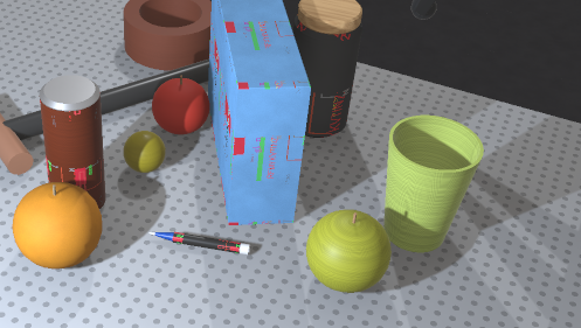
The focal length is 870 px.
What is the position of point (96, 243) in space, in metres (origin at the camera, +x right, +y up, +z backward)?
(-0.170, -0.070, -0.757)

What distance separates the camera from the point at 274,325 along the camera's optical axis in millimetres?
745

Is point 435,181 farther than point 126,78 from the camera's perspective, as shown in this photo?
No

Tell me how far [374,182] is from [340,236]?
173 mm

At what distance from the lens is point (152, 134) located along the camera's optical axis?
0.867 metres

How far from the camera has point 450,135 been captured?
0.820 meters

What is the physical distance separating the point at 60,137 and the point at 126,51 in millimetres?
318

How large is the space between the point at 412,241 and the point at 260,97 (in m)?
0.204

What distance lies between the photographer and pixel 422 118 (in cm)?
81.6

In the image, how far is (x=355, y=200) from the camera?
88.2cm

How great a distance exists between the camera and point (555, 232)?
87.2 centimetres

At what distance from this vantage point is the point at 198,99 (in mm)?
909

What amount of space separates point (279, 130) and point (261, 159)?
35mm

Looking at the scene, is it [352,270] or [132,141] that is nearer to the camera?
[352,270]

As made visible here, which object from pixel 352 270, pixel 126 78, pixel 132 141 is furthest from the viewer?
pixel 126 78

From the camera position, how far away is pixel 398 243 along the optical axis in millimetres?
832

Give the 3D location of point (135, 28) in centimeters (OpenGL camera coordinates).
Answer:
(-18.2, 15.9, -101.3)
